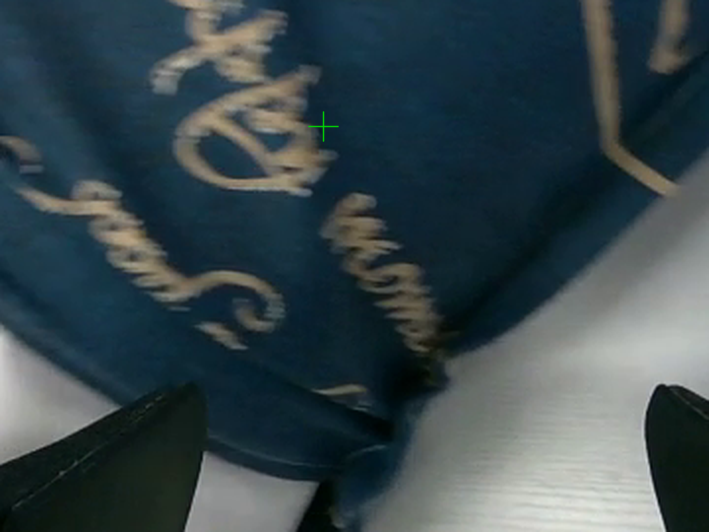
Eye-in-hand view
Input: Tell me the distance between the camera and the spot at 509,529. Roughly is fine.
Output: 0.30 m.
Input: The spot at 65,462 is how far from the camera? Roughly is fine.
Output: 0.10 m.
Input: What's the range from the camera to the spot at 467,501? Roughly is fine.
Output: 0.30 m.
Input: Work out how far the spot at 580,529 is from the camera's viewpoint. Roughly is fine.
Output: 0.28 m.
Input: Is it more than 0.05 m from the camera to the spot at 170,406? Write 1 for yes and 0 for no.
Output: 1
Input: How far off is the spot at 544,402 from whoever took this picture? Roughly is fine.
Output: 0.29 m.
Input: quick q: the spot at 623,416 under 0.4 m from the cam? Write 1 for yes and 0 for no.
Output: 1
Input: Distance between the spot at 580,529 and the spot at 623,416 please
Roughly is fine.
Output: 0.05 m.
